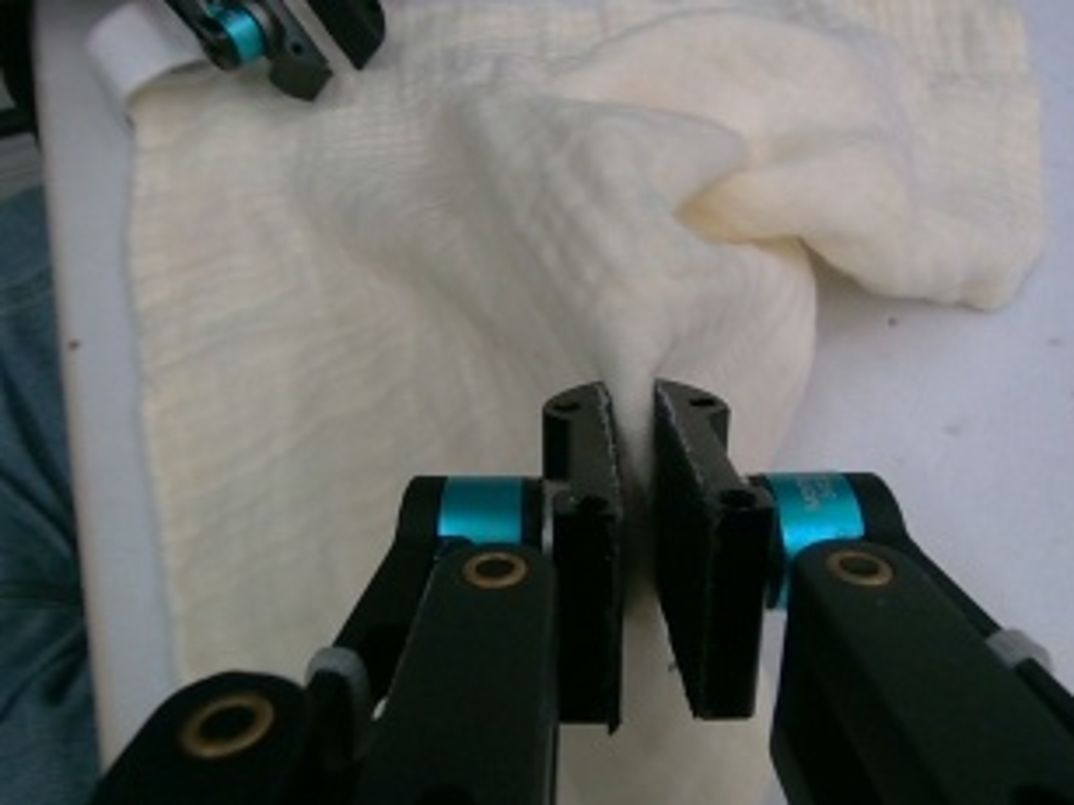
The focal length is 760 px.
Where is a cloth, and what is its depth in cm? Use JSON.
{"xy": [547, 211], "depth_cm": 16.4}
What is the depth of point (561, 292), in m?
0.155
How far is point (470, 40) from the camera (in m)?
0.259
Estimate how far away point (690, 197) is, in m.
0.170
